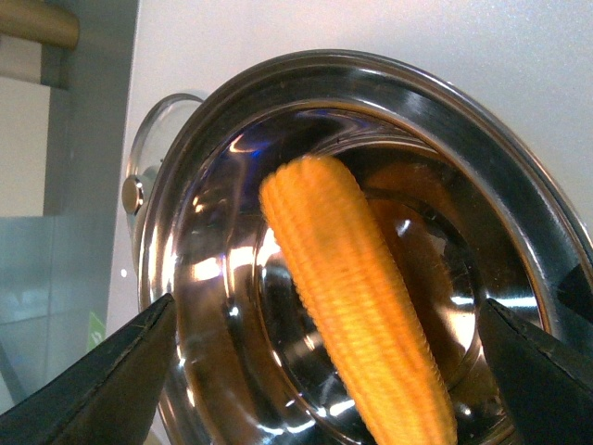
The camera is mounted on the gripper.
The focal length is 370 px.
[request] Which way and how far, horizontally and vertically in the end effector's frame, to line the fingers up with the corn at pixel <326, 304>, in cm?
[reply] Move 1 cm to the right and 6 cm down.
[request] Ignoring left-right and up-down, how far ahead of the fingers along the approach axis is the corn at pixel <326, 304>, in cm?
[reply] The corn at pixel <326, 304>: 6 cm.
